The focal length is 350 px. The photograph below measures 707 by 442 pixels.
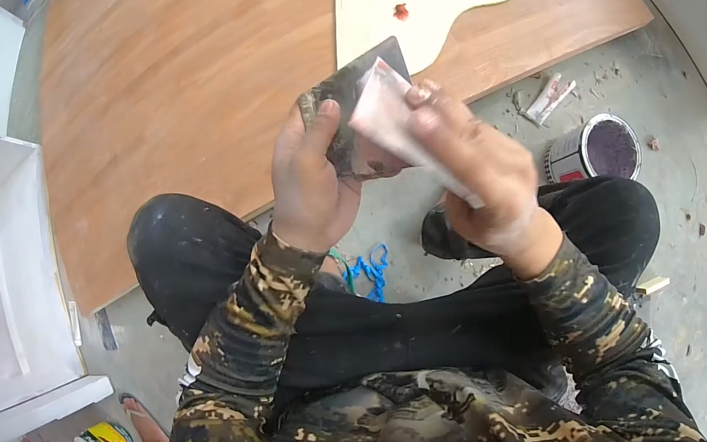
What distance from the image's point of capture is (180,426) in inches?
9.84

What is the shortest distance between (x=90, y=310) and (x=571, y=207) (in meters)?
1.144

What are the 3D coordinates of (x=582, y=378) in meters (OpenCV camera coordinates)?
(0.246, 0.181, 0.288)

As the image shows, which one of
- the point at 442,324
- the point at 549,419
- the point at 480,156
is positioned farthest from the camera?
the point at 442,324

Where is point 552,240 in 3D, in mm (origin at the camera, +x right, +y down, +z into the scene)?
(174, 20, 268)

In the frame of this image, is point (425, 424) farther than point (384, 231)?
No

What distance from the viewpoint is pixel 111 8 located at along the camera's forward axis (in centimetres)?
74.9

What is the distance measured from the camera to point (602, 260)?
0.342 metres

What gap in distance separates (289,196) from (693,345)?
1249 mm

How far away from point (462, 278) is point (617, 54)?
802 millimetres

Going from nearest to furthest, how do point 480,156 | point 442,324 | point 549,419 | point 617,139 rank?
point 480,156 → point 549,419 → point 442,324 → point 617,139

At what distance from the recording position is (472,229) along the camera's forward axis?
0.786 feet

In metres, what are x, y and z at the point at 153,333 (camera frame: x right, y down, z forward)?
(-0.619, 0.349, 0.887)

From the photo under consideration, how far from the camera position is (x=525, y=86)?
74.8 centimetres

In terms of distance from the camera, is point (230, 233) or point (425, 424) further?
point (230, 233)

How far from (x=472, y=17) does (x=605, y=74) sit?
44.4cm

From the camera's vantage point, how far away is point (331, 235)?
297mm

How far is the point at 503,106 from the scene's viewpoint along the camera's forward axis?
755mm

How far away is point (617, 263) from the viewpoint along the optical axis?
12.85 inches

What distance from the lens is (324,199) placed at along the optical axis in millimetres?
269

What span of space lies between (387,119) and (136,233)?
0.329m

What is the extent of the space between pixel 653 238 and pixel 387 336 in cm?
36.7

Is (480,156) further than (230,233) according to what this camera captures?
No
